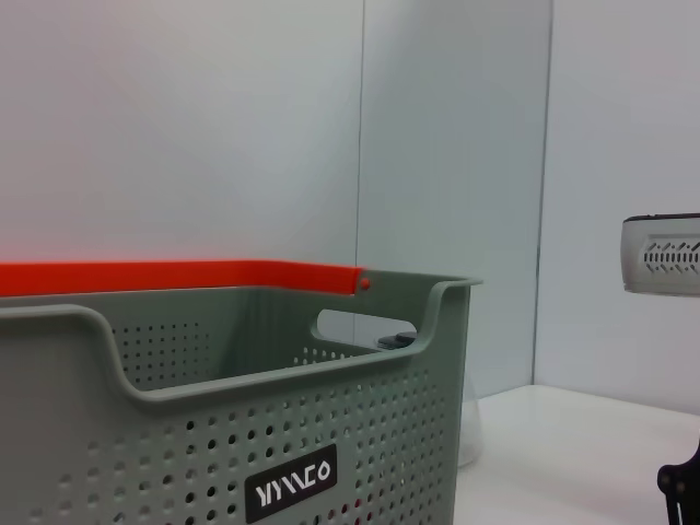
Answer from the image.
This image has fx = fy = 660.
- what's the real distance the point at (167,254) to the point at (462,33)
Give it in inches. Number only.
= 18.2
- Tell me the distance from the viewpoint to the point at (282,48). Give it in inches. Number only.
= 24.7
- Estimate the camera's range to the point at (372,318). Give it in inches. Number only.
= 29.2
